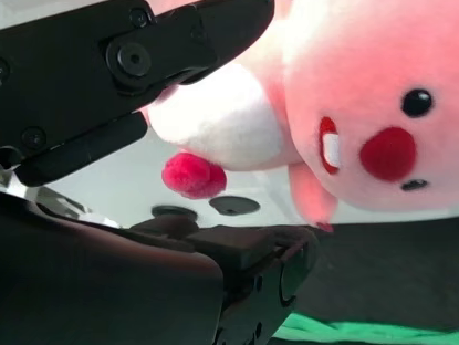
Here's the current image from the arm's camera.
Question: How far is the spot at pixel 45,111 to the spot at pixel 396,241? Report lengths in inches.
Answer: 34.3 in

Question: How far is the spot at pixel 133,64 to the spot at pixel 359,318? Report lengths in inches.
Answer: 33.3 in

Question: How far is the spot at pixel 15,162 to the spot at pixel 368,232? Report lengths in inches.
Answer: 34.3 in

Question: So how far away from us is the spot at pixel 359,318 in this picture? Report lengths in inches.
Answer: 32.7 in

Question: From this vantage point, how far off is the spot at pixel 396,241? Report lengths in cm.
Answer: 85.4 cm

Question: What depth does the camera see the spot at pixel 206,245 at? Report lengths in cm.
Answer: 11.0 cm

